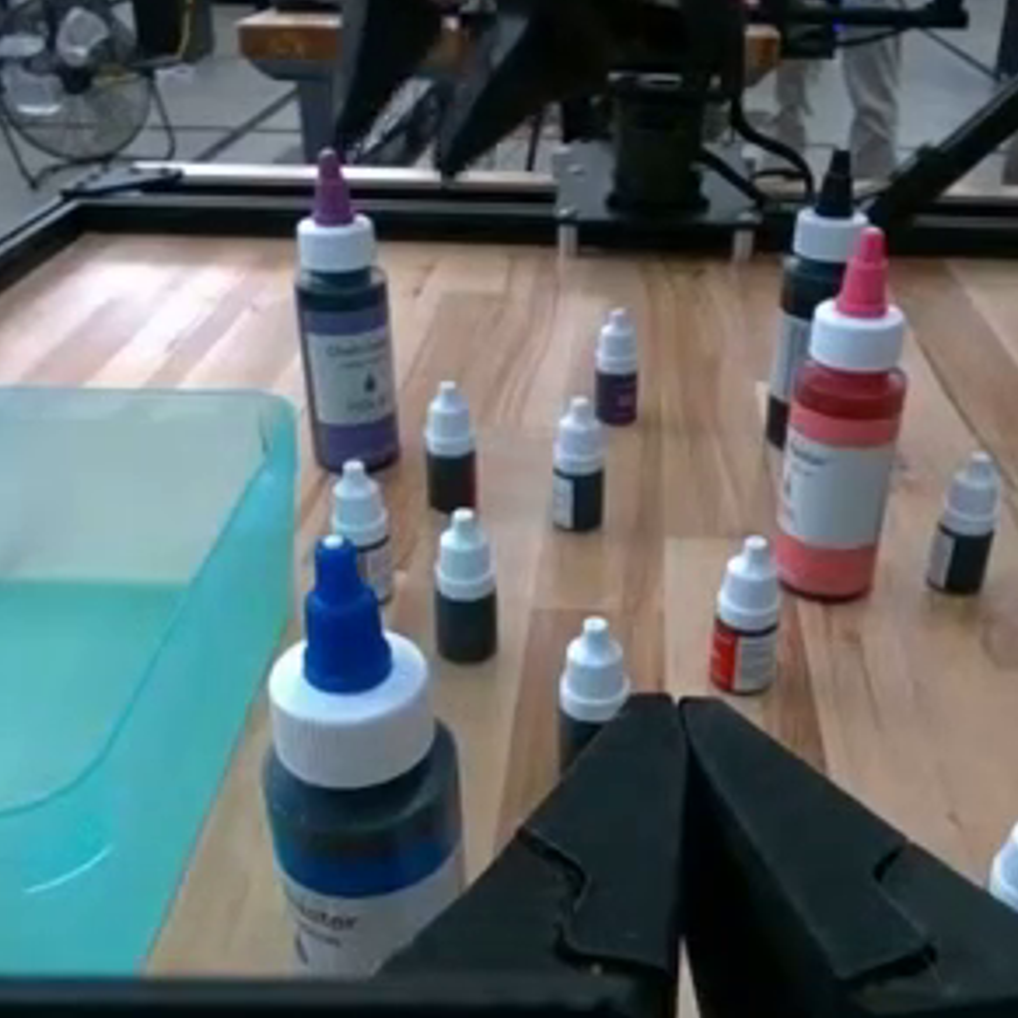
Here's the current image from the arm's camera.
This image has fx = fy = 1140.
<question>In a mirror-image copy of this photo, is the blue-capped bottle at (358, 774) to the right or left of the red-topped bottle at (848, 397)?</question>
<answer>right</answer>
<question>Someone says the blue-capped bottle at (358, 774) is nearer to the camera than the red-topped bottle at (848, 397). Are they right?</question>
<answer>yes</answer>
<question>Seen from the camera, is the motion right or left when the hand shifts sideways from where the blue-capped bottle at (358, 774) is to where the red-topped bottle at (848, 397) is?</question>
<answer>right</answer>
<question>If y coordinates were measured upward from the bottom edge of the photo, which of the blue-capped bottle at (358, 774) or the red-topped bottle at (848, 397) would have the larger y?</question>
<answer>the red-topped bottle</answer>
